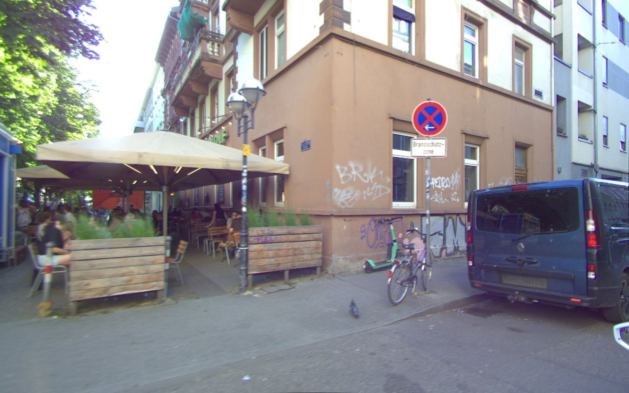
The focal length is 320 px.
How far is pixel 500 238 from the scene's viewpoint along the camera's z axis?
16.5 feet

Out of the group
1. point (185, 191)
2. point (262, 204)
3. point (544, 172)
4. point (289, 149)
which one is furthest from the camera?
point (185, 191)

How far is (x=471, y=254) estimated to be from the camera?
17.7 ft

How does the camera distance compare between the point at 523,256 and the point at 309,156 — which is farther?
the point at 309,156

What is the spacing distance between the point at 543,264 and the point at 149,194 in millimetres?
42466

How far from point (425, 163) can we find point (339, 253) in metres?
3.57

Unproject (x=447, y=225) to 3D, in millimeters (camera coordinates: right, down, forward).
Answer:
(3701, 717, 9180)

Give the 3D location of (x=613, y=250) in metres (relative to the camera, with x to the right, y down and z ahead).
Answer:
(3.93, 0.66, 4.28)

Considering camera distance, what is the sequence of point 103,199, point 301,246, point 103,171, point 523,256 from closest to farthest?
point 523,256
point 301,246
point 103,171
point 103,199

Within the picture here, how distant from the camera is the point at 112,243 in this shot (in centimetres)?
474

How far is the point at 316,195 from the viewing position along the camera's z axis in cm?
735

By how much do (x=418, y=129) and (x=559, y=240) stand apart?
260 cm

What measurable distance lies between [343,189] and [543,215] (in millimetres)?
3636

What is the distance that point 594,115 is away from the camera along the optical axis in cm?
1533

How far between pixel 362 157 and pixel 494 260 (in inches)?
135

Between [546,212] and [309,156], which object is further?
[309,156]

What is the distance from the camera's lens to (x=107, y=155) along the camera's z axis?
614 centimetres

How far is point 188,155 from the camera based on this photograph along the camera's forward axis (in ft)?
22.9

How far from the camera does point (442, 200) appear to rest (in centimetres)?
902

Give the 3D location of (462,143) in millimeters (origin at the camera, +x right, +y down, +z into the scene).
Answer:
(4409, -1619, 9748)

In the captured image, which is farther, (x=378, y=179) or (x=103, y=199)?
(x=103, y=199)

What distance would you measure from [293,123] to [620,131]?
19.5m

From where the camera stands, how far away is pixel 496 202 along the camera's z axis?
6.15 metres
